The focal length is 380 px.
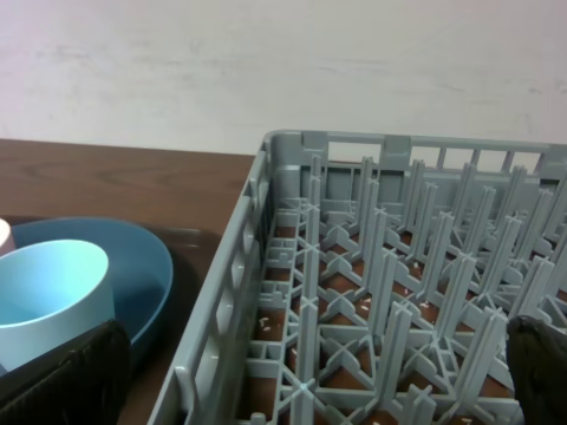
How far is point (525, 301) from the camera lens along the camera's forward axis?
0.872ft

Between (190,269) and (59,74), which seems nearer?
(190,269)

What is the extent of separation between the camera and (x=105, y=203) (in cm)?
49.3

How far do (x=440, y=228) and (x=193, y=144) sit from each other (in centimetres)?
43.7

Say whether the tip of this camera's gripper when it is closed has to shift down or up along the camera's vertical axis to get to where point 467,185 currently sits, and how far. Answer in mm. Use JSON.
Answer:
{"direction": "up", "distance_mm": 64}

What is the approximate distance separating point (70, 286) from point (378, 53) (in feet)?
1.51

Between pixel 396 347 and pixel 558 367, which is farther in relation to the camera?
pixel 396 347

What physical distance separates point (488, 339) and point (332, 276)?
163 mm

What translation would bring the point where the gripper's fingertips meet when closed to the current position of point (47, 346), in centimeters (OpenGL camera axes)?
(-13.5, -3.9, -12.2)

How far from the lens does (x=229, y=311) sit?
0.24 metres

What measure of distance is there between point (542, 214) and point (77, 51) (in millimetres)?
654

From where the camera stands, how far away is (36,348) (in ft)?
0.71

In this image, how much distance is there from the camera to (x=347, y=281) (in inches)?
13.92

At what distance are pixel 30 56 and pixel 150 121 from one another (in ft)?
0.64

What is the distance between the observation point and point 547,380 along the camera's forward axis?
0.250ft

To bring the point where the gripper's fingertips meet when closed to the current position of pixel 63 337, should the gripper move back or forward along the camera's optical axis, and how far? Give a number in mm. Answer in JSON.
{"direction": "forward", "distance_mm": 124}

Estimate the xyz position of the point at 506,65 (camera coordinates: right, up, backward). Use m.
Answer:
(0.305, 0.201, -0.500)

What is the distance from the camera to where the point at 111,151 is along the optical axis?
634mm

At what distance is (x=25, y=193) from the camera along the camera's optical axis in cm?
51.6

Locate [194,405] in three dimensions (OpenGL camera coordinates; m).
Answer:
(-0.039, -0.086, -0.174)

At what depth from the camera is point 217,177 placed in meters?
0.56

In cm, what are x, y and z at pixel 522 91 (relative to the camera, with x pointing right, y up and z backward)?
(33.6, 17.0, -51.1)

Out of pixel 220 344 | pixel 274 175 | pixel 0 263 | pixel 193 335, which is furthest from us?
pixel 274 175

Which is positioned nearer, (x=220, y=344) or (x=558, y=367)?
(x=558, y=367)

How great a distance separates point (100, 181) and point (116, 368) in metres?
0.51

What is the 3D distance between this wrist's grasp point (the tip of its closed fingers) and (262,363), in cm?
19.1

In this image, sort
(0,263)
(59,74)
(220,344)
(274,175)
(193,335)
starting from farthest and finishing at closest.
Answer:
(59,74) > (274,175) > (0,263) > (220,344) > (193,335)
